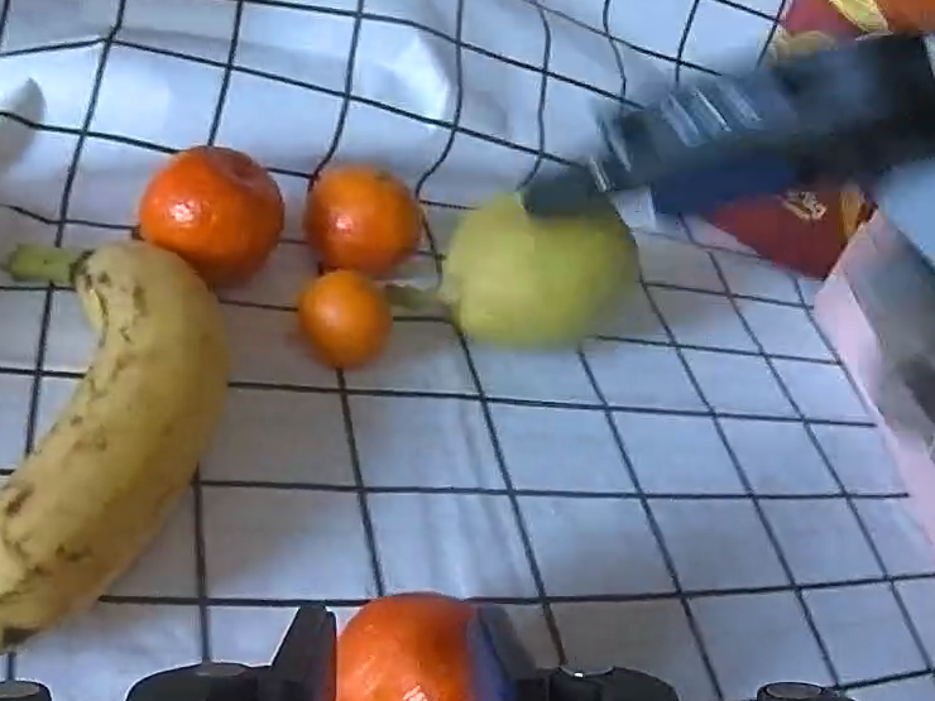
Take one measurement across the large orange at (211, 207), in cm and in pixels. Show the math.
Real span ≈ 4.6 cm
Edges: (156, 171), (274, 249)
Span in pixels = √((274 − 156)² + (249 − 171)²) = 141 px
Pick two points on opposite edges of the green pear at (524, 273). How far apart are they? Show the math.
Real span ≈ 6.8 cm
Edges: (439, 263), (634, 286)
Span in pixels = √((634 − 439)² + (286 − 263)²) = 196 px
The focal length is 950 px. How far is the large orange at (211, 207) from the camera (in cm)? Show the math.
Distance from the camera = focal length × real span ÷ span in pixels = 950 × 4.6 ÷ 141 = 31.0 cm
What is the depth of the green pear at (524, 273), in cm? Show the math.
Distance from the camera = focal length × real span ÷ span in pixels = 950 × 6.8 ÷ 196 = 33.0 cm
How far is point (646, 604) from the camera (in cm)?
26.6
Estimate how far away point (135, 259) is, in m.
0.27
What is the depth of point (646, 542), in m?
0.28
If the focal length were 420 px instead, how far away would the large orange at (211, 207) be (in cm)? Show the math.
Distance from the camera = focal length × real span ÷ span in pixels = 420 × 4.6 ÷ 141 = 13.7 cm
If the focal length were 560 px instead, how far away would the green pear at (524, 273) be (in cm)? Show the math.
Distance from the camera = focal length × real span ÷ span in pixels = 560 × 6.8 ÷ 196 = 19.4 cm
